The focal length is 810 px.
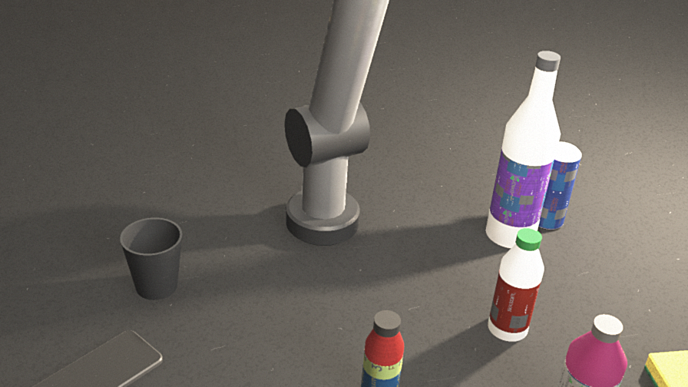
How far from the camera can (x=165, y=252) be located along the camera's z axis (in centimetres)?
103.3

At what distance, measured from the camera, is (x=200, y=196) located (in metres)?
1.286

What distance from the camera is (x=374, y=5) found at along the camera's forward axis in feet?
3.098

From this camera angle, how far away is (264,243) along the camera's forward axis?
1197mm

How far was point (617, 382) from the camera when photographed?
2.871 feet

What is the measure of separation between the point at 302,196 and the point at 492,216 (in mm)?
289

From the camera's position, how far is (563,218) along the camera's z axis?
4.117ft

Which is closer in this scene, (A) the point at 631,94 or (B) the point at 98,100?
(B) the point at 98,100

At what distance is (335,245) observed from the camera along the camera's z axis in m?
1.203

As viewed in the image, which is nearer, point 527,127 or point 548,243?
point 527,127

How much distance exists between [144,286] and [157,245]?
65 millimetres

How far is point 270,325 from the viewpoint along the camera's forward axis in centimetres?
105.9

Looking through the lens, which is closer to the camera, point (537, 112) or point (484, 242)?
point (537, 112)

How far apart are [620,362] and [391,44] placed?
107.6cm

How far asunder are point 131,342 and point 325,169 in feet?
1.159

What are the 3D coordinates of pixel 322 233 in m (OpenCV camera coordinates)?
(-0.032, 0.059, 1.183)

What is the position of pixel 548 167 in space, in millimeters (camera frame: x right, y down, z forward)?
(291, -37, 1148)
